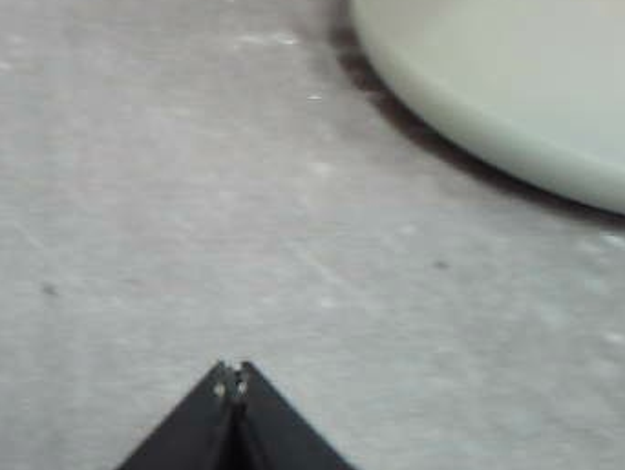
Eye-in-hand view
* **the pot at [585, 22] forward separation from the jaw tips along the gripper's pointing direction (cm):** 18.5
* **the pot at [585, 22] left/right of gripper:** right
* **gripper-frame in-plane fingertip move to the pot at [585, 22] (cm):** 12.4 right and 3.5 up
